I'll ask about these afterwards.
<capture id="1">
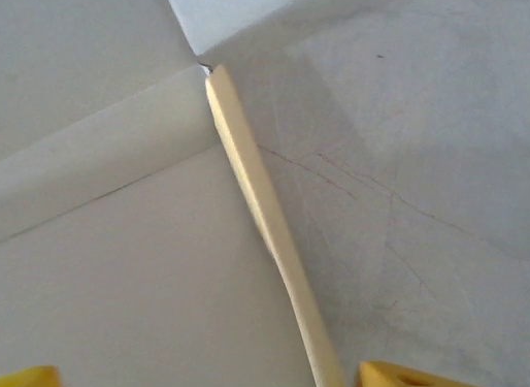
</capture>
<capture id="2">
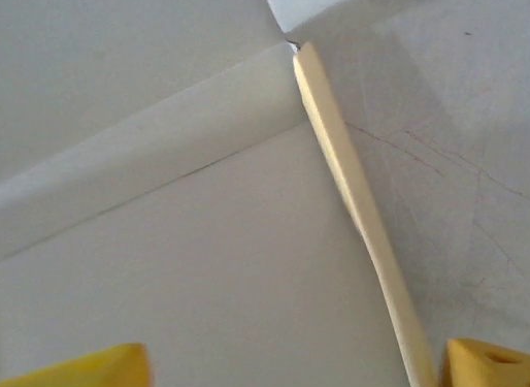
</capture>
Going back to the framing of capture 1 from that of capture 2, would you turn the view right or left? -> right
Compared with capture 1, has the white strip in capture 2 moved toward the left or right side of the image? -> right
